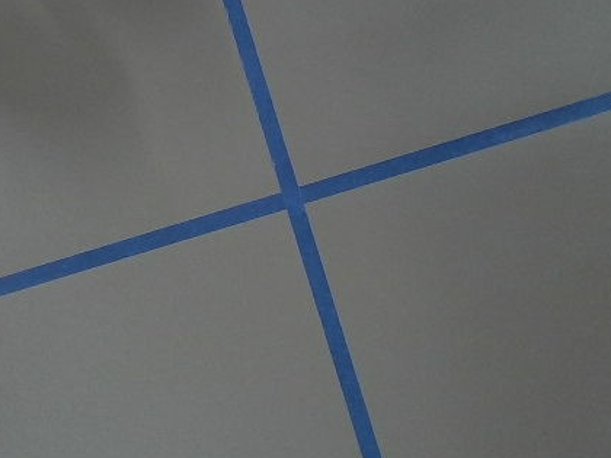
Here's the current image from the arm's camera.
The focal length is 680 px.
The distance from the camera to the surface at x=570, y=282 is 14.9 inches.
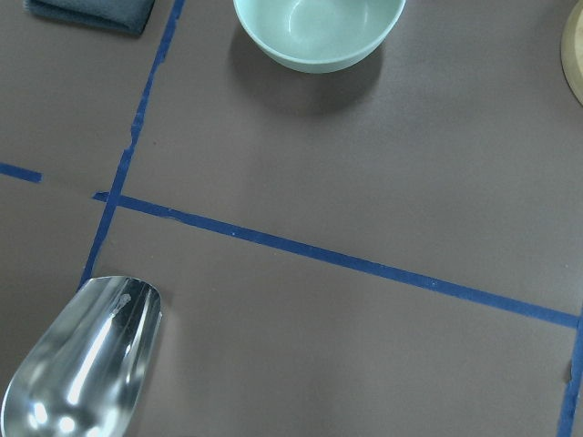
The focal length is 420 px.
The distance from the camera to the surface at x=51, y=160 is 15.1 inches.
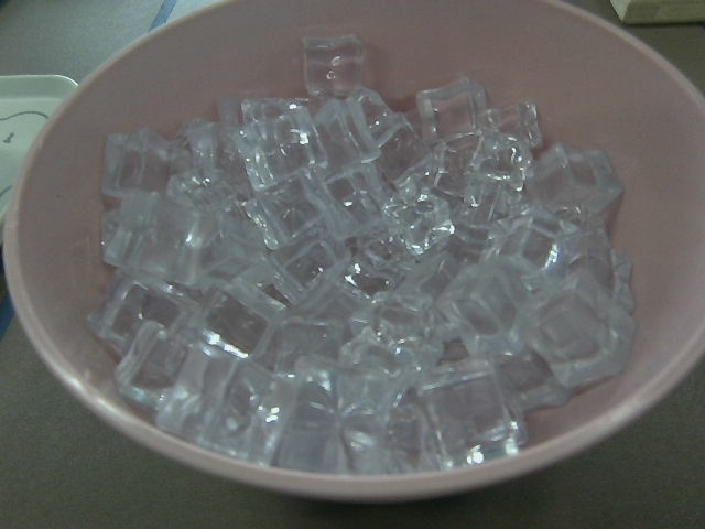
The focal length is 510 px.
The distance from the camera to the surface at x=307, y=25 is 8.5 inches.
